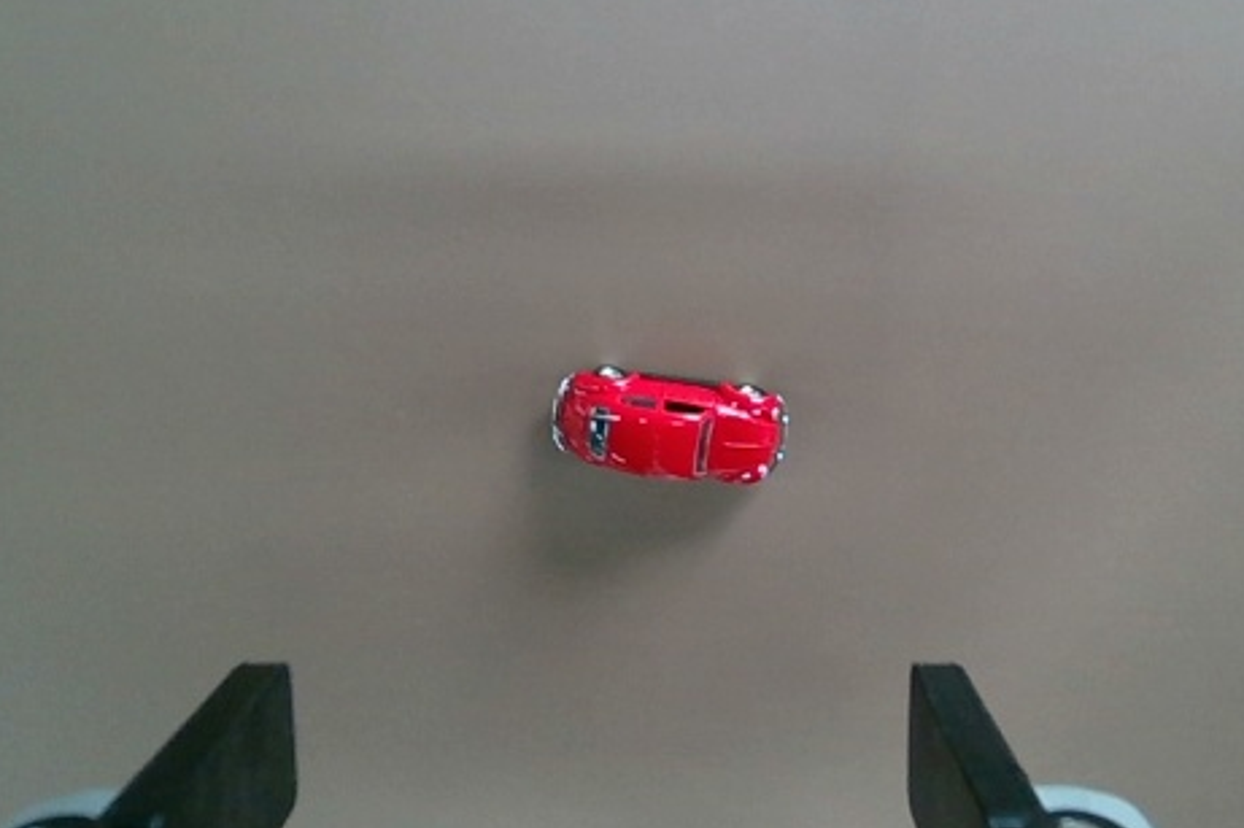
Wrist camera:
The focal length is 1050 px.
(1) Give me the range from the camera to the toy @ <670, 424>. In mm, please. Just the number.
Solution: 465
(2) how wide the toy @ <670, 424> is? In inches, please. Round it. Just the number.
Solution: 2
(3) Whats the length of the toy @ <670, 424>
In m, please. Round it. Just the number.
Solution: 0.11
